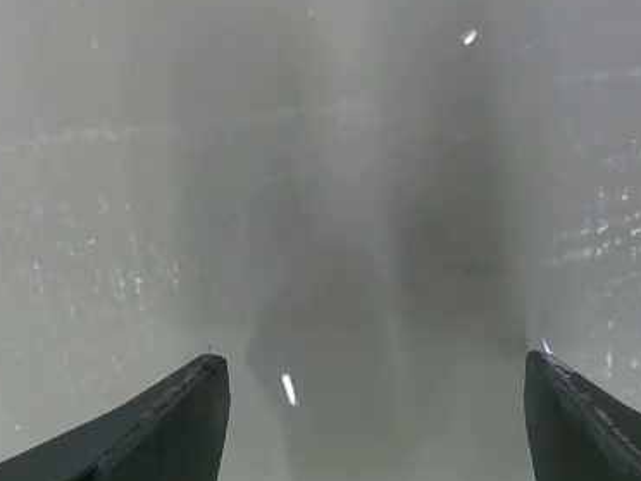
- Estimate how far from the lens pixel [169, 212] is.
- roughly 0.160 m
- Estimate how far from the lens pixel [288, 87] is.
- roughly 0.152 m
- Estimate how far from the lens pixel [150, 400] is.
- roughly 0.115 m
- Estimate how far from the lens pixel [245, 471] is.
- roughly 0.167 m
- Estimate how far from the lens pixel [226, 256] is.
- roughly 0.160 m
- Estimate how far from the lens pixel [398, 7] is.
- roughly 0.146 m
